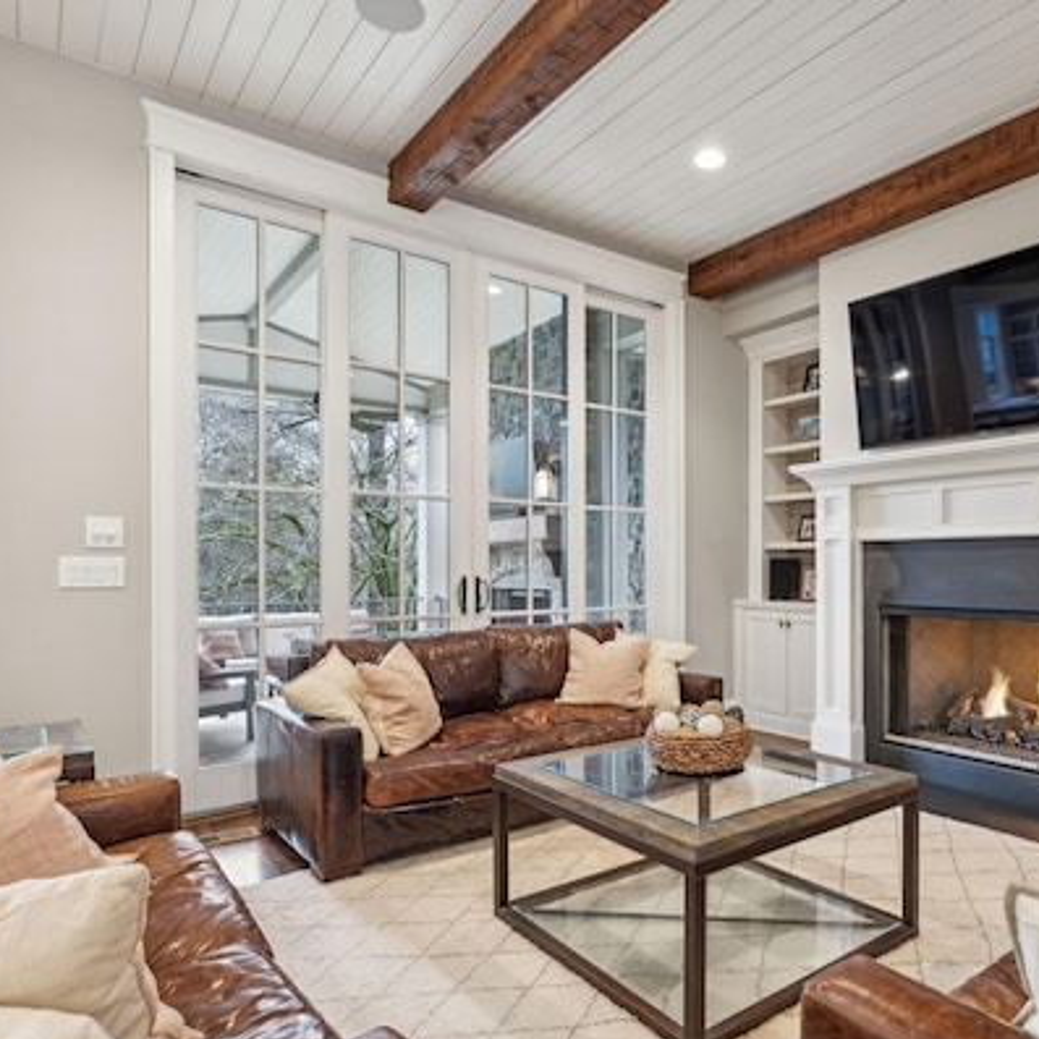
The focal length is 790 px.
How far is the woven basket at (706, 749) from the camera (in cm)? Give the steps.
Opposite edges: (647, 755), (752, 749)
True size ≈ 31.4 cm
Size in the image = √((752 − 647)² + (755 − 749)²) = 105 px
Depth = focal length × true size / size in the image = 790 × 31.4 / 105 = 236.2 cm
